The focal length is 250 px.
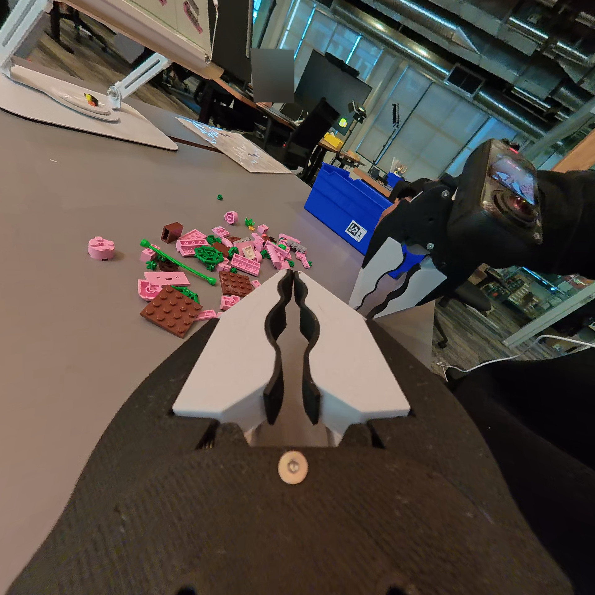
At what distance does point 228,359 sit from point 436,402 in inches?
2.40

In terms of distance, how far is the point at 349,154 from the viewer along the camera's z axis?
4183mm

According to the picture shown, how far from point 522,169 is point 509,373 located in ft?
0.696

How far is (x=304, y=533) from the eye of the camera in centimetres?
4.2

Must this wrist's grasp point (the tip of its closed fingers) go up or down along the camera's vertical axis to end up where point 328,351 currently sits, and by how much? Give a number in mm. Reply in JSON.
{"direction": "down", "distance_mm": 32}

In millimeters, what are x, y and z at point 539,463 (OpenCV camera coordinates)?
(175, 120, 180)

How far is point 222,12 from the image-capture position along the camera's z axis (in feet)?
1.247

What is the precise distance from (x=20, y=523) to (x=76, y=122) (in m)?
0.421

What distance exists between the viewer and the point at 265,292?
11.1cm

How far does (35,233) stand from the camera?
0.182 metres

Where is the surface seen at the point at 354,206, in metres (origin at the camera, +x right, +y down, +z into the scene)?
(0.121, -0.191, 0.525)

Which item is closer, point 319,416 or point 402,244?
point 319,416

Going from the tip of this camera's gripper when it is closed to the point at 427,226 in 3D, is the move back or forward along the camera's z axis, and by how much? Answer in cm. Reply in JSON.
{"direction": "forward", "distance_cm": 6.1}

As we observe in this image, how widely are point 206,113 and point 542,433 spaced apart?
9.110 ft

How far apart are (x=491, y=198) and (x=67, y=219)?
0.304 meters

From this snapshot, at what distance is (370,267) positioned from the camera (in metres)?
0.250

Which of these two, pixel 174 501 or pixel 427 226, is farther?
pixel 427 226

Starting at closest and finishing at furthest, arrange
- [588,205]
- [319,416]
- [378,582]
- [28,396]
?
[378,582] < [319,416] < [28,396] < [588,205]

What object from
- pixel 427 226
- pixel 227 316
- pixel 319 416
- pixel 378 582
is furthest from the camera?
pixel 427 226

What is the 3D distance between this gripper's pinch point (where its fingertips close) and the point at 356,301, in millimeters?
138

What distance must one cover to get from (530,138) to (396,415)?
24.037 ft

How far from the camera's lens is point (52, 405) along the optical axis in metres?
0.121

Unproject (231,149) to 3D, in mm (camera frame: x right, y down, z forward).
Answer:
(-164, -363, 614)

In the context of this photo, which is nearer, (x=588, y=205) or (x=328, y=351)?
(x=328, y=351)

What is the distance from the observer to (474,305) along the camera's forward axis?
74.71 inches

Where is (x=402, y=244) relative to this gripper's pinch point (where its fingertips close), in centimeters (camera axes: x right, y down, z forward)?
(9.7, -3.5, 7.9)

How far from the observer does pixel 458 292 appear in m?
1.852
